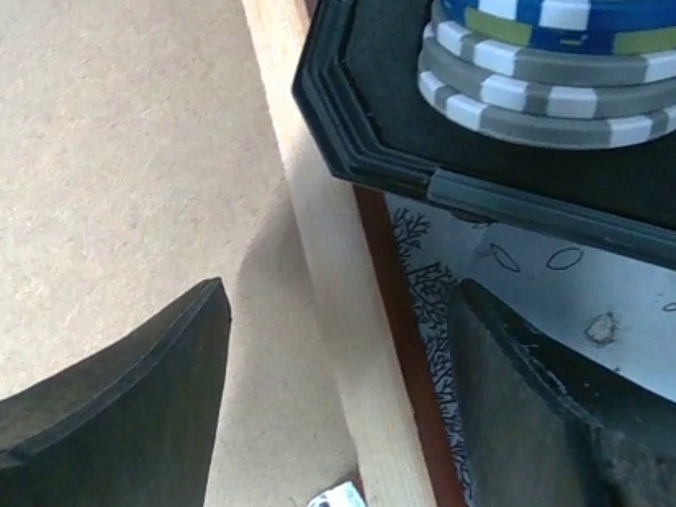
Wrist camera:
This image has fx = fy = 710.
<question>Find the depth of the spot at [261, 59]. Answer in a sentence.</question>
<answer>Looking through the camera, the spot at [261, 59] is about 15.0 centimeters away.</answer>
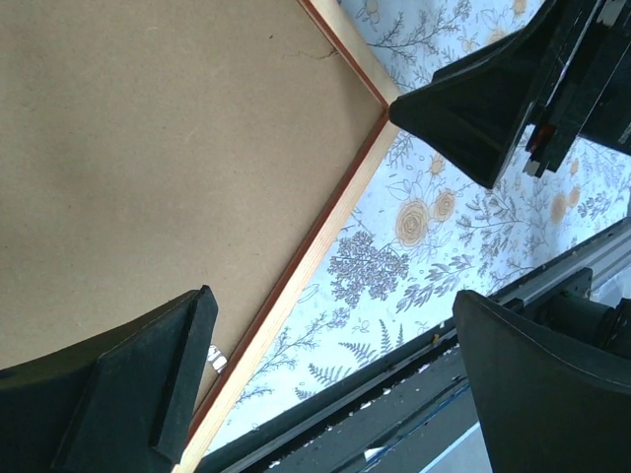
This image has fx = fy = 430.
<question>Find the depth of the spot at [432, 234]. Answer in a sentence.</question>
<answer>Looking through the camera, the spot at [432, 234] is about 36.5 centimeters away.</answer>
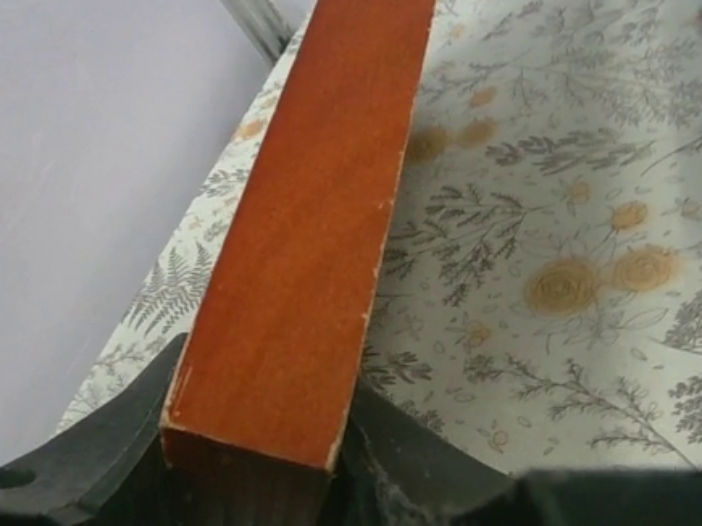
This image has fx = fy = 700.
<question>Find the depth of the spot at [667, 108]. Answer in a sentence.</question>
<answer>Looking through the camera, the spot at [667, 108] is about 44.4 centimeters away.</answer>
